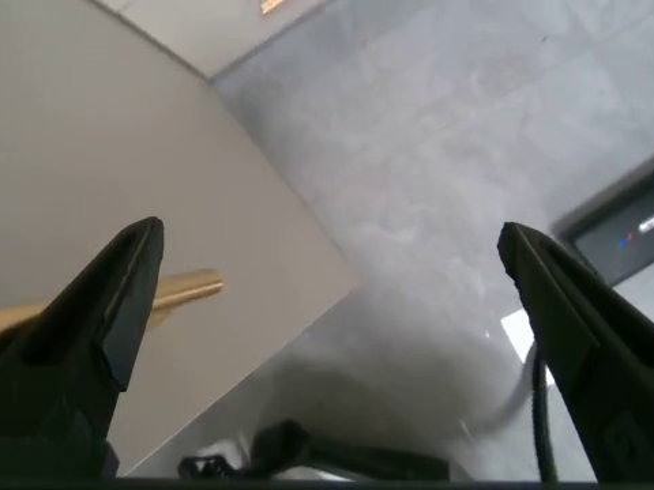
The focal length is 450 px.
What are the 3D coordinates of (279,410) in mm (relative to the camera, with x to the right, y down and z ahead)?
(-82, 284, 761)

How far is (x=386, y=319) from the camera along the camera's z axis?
0.72 meters

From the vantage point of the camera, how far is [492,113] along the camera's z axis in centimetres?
68.0

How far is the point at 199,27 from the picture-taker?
0.55 metres

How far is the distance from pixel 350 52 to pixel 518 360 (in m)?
0.55

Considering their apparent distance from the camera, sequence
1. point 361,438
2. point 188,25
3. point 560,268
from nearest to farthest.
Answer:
1. point 560,268
2. point 188,25
3. point 361,438

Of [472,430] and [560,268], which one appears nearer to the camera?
[560,268]

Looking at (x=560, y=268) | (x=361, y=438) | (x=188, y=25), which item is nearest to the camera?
(x=560, y=268)

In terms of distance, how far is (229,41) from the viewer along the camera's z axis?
1.989 feet

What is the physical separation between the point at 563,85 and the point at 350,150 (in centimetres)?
32.1

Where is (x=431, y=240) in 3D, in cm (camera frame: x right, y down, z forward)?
(15.9, -0.7, 69.6)

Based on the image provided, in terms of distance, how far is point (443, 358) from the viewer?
71.0 centimetres

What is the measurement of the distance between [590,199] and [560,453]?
1.226 ft

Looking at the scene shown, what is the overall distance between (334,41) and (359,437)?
2.141 feet

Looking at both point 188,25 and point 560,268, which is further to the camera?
point 188,25

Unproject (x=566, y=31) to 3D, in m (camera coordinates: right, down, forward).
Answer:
(0.346, -0.309, 0.660)

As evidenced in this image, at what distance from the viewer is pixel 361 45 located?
708mm

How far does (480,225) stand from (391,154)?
0.17 meters

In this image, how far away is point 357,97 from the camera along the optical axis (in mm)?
710

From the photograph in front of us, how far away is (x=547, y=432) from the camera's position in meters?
0.66

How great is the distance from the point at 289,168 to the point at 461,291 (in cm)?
33.7

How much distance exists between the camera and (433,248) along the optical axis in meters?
0.70
